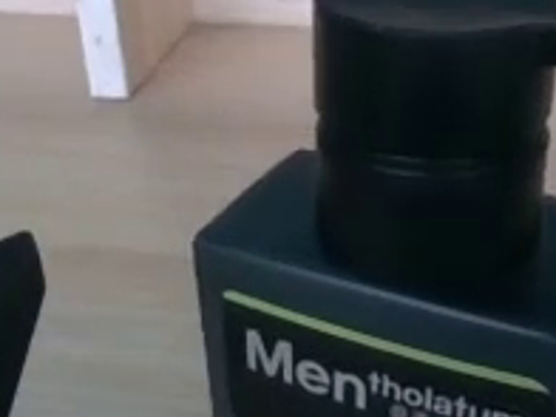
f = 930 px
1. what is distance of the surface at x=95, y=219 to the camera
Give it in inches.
It's 13.1 in away.
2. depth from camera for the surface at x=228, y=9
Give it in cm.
That's 48.3 cm.
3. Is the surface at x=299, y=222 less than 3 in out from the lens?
no
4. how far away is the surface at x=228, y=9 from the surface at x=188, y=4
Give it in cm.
Roughly 2.0 cm in a straight line.
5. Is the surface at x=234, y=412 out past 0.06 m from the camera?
yes
